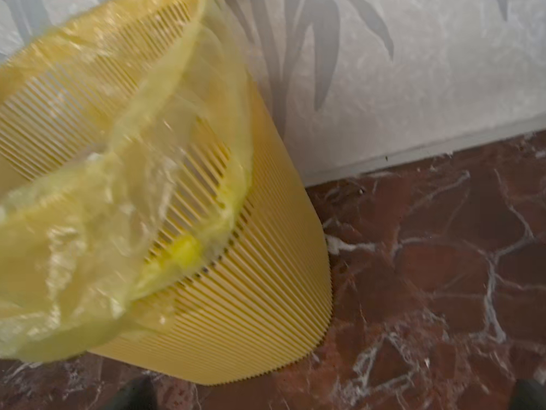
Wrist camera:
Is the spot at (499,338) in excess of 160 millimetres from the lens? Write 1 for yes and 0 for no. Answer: 1
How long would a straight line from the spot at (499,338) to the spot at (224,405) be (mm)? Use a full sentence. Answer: The Euclidean distance from the spot at (499,338) to the spot at (224,405) measures 286 millimetres.
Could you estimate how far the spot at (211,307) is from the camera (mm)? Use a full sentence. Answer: Seen from the camera, the spot at (211,307) lies at a depth of 274 millimetres.
